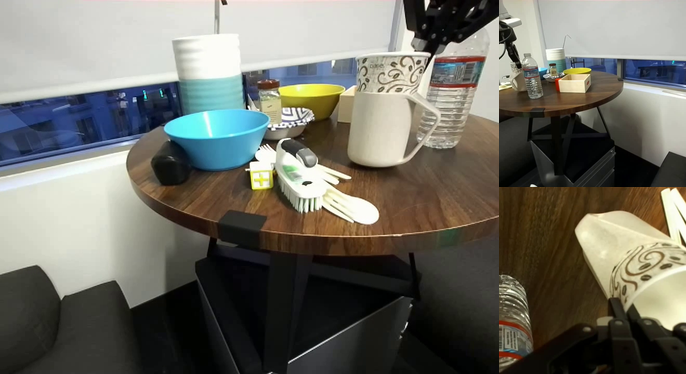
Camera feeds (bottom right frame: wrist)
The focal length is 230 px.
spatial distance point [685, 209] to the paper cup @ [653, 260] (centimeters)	18.1
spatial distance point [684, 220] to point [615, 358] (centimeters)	27.2
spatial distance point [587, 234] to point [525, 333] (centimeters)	11.1
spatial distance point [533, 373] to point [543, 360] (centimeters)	0.8
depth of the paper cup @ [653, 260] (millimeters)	154
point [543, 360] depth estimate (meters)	0.094
